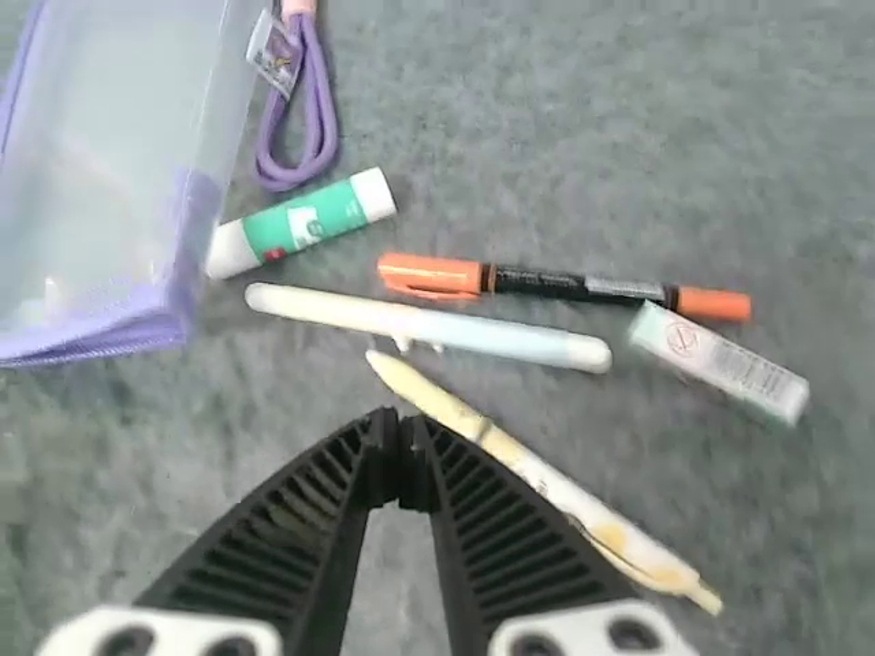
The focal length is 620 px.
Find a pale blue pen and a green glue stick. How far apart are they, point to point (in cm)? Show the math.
Pale blue pen: at (427, 330), depth: about 22.9 cm
Green glue stick: at (302, 223), depth: about 24.5 cm
Difference across the image: about 6.5 cm
Depth difference = 24.5 - 22.9 = 1.6 cm
Straight-line distance = sqrt(difference across the image^2 + depth difference^2) = sqrt(6.5^2 + 1.6^2) = 6.7 cm
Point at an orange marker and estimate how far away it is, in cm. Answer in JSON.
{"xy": [561, 283], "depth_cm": 22.8}
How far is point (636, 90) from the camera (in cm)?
26.1
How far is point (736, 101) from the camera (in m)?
0.250
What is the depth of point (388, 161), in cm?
27.3
